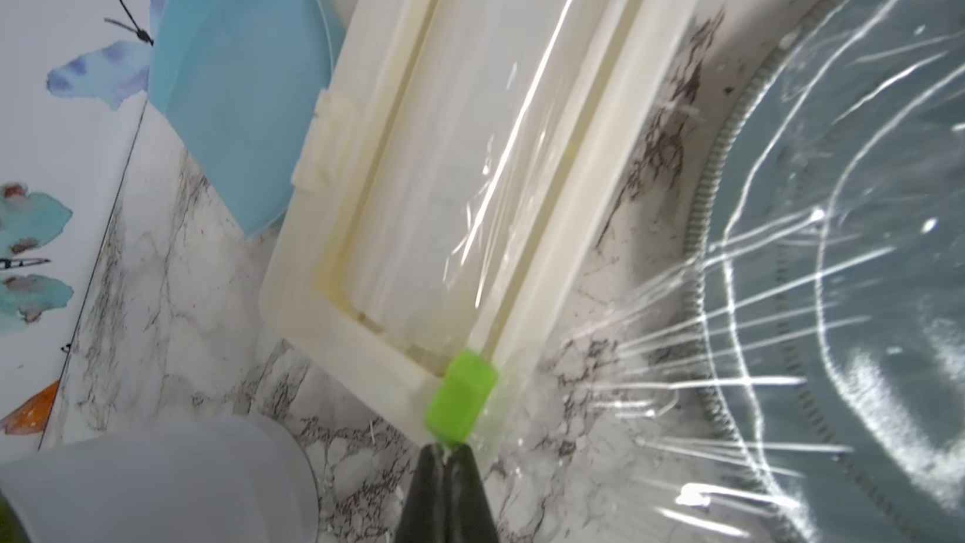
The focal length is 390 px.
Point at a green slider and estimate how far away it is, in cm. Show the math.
Location: (461, 395)
Edge pixels: (439, 387), (483, 410)
Size in the image = √((483 - 439)² + (410 - 387)²) = 50 px
Actual size ≈ 1.1 cm
Distance = focal length · actual size / size in the image = 390 · 1.1 / 50 = 8.6 cm
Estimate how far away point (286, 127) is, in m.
0.223
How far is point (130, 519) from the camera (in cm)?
14.7
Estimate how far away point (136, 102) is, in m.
0.317
